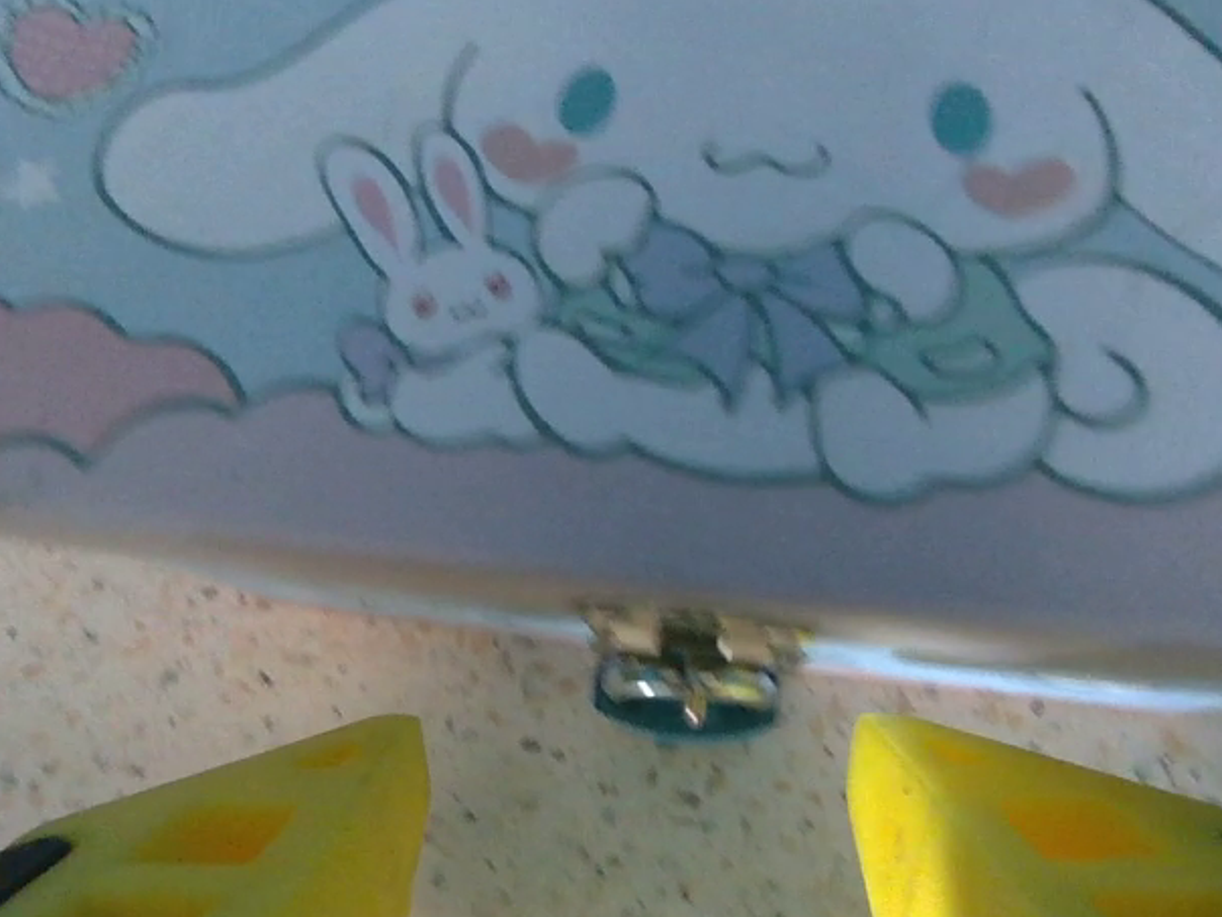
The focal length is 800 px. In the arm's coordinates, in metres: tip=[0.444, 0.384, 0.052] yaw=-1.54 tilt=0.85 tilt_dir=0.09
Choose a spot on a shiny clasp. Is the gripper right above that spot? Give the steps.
Shiny clasp: at (692, 634)
Spot straight below the gripper: (650, 764)
Error right in the picture ≈ 0.007 m
Error up in the picture ≈ 0.010 m
Picture right, in the arm's axes = (cos(yaw), sin(yaw)) = (cos(-1.54), sin(-1.54)) = (0.031, -1.000)
Picture up, in the arm's axes = (-sin(yaw), cos(yaw)) = (1.000, 0.031)
Move = error right × picture right + error up × picture up = 0.007 × (0.031, -1.000) + 0.010 × (1.000, 0.031) = (0.010, -0.007) m
New position = tip + move = (0.444, 0.384) + (0.010, -0.007) = (0.454, 0.377) m
Length of the move = √(0.010² + (-0.007)²) = 0.012 m
Lined up (within 0.02 m)? 0.012 < 0.02, so yes
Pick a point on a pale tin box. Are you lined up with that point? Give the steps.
Pale tin box: at (622, 272)
Spot straight below the gripper: (650, 764)
Error right in the picture ≈ 0.002 m
Error up in the picture ≈ 0.038 m
Picture right, in the arm's axes = (cos(yaw), sin(yaw)) = (cos(-1.54), sin(-1.54)) = (0.031, -1.000)
Picture up, in the arm's axes = (-sin(yaw), cos(yaw)) = (1.000, 0.031)
Move = error right × picture right + error up × picture up = 0.002 × (0.031, -1.000) + 0.038 × (1.000, 0.031) = (0.038, -0.001) m
New position = tip + move = (0.444, 0.384) + (0.038, -0.001) = (0.482, 0.383) m
Length of the move = √(0.038² + (-0.001)²) = 0.038 m
Lined up (within 0.02 m)? 0.038 ≥ 0.02, so no
